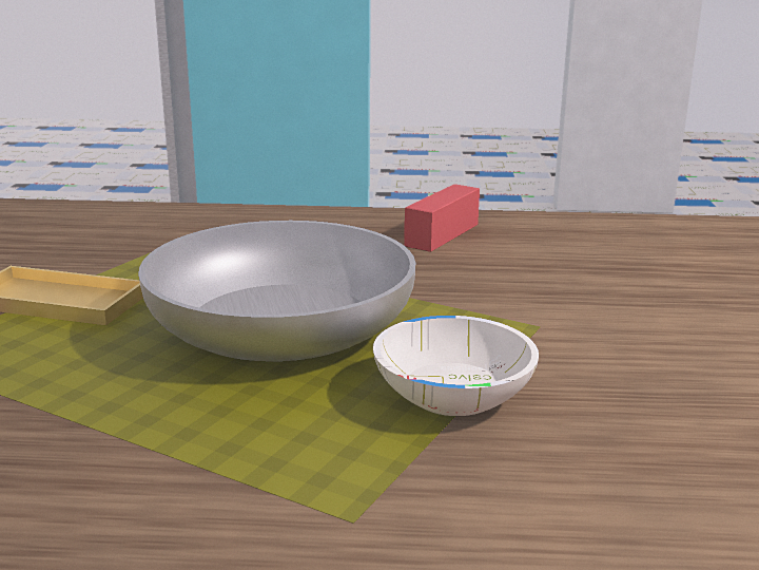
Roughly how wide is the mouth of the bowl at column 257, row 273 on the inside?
Roughly 19.0 cm.

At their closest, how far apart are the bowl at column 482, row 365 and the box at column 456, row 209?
Roughly 21.9 cm.

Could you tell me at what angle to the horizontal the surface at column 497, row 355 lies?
Roughly 51 degrees.

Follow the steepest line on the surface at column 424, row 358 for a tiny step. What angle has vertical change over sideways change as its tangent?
Roughly 45 degrees.

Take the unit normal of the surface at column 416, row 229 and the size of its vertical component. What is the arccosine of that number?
Roughly 90 degrees.

